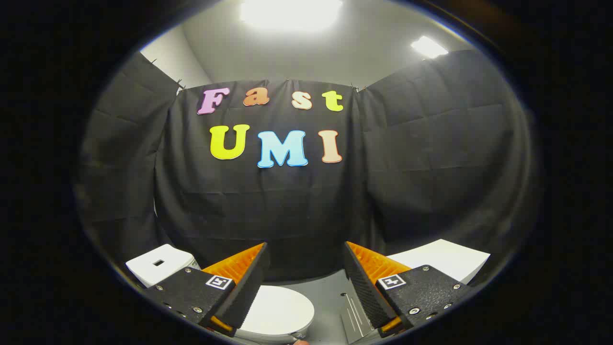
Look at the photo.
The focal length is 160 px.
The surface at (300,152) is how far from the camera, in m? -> The surface at (300,152) appears at a camera distance of 1.191 m.
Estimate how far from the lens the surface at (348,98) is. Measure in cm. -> Looking through the camera, the surface at (348,98) is about 141.0 cm away.
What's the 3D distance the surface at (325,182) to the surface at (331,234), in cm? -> Going straight from the surface at (325,182) to the surface at (331,234) covers 48.0 cm.
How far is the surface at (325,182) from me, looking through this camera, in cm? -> In camera coordinates, the surface at (325,182) has a depth of 121.2 cm.
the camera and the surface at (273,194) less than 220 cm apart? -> yes
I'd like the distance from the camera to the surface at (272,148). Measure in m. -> Looking through the camera, the surface at (272,148) is about 1.147 m away.
